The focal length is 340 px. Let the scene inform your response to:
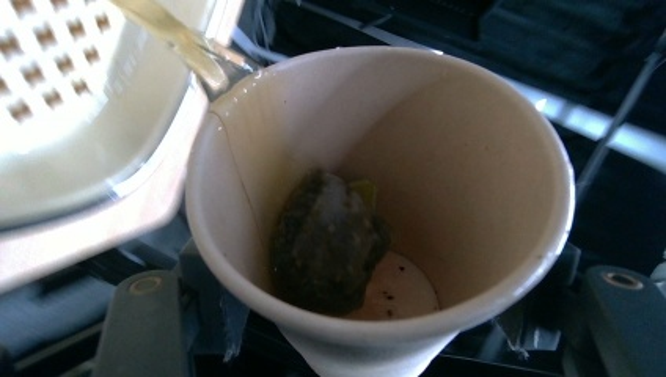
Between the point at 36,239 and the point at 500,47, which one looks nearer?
the point at 36,239

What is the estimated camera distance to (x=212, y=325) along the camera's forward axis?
0.243ft

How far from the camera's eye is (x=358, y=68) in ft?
0.309

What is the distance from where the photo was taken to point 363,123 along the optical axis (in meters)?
0.112

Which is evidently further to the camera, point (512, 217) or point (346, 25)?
point (346, 25)

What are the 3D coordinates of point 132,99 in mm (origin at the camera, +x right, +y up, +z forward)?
(-80, 36, 136)

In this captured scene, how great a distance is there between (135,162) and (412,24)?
1.748 meters

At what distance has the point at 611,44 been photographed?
5.462 ft

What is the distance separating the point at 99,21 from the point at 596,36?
7.107 ft

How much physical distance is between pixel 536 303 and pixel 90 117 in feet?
0.504

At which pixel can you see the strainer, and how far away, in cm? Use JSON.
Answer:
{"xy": [71, 95], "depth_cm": 12.0}

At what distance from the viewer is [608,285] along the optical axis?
64 mm

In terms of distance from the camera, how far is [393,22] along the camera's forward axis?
5.522 ft

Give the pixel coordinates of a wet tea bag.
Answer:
(327,242)

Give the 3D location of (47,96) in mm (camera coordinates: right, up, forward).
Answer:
(-95, 31, 113)

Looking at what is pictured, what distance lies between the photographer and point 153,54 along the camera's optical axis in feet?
0.451

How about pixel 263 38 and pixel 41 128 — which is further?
pixel 263 38

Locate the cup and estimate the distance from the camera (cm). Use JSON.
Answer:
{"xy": [472, 157], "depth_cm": 9.3}

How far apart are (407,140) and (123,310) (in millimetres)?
89

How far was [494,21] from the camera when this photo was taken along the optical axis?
1.758m
